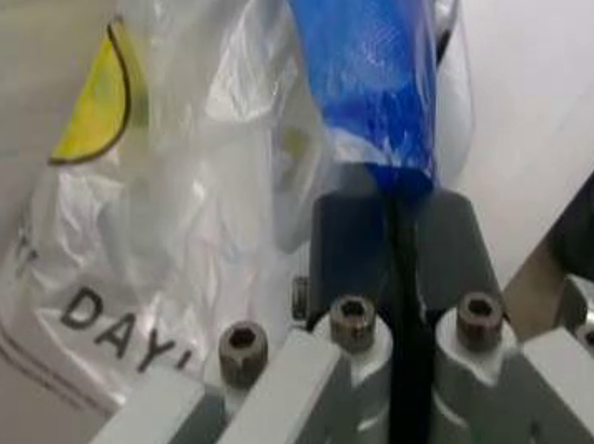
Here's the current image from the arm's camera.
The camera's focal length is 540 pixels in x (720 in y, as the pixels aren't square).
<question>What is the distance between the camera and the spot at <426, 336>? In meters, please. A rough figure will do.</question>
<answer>The estimated depth of the spot at <426, 336> from the camera is 0.09 m.</answer>
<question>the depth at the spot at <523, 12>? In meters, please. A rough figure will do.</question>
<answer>The spot at <523, 12> lies at roughly 0.43 m from the camera.</answer>
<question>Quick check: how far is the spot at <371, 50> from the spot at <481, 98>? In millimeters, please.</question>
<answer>A straight line from the spot at <371, 50> to the spot at <481, 98> would be 417 mm long.</answer>
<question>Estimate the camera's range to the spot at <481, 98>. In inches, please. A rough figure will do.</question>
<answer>The distance between the lens and the spot at <481, 98> is 19 in.</answer>
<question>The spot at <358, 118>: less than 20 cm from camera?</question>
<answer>Yes</answer>
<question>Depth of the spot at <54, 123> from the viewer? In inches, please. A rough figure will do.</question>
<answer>Along the camera's viewing axis, the spot at <54, 123> is 11 in out.</answer>
